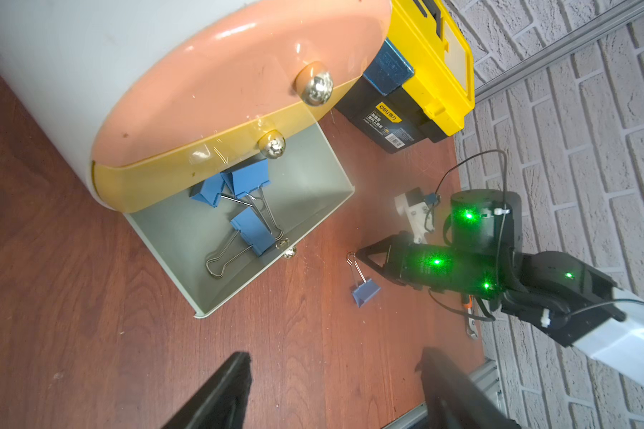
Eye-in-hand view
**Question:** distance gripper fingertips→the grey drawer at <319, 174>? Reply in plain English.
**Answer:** Close to 10.0 inches.

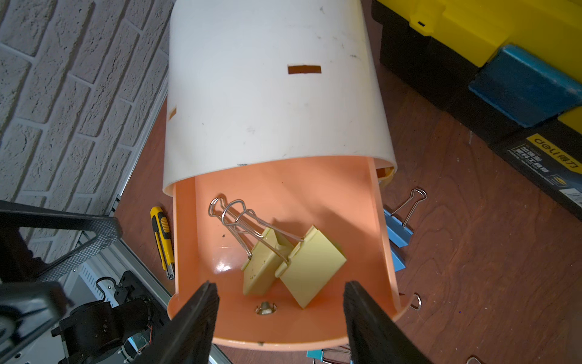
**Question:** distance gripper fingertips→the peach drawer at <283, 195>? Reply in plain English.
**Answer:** Close to 3.9 inches.

